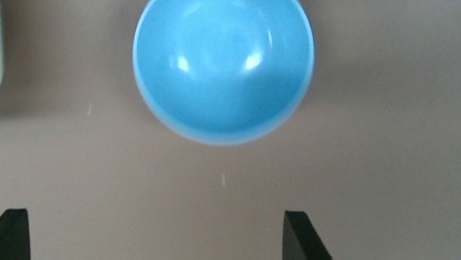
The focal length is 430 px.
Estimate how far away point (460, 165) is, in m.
0.386
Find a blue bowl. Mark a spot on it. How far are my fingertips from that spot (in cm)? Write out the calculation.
Where the fingertips would meet: at (155, 236), depth: about 16.4 cm
Blue bowl: at (222, 48), depth: about 35.1 cm
Forward = object depth - fingertip depth = 35.1 - 16.4 = 18.7 cm
Right of the fingertips: about 4.2 cm
Down from the fingertips: about -8.2 cm
Straight-line distance = sqrt(forward^2 + right^2 + down^2) = sqrt(18.7^2 + 4.2^2 + (-8.2)^2) = 20.8 cm
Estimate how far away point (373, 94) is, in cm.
37.5
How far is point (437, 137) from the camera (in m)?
0.381
